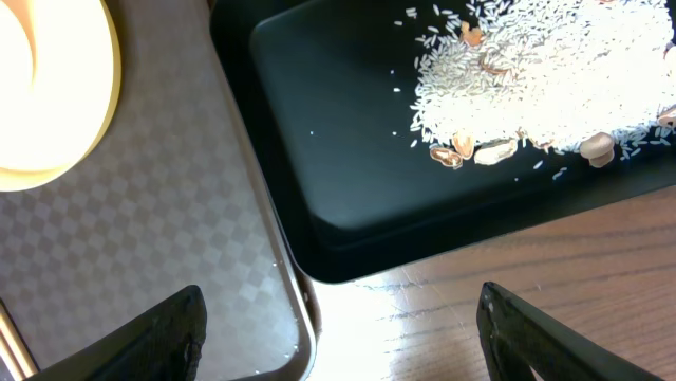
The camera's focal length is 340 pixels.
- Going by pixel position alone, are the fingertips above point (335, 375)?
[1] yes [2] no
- [1]
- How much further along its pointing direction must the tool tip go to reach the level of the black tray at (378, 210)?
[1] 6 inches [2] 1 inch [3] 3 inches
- [1]
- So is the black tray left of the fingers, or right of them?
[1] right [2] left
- [1]
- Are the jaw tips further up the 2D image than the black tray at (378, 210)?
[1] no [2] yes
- [1]
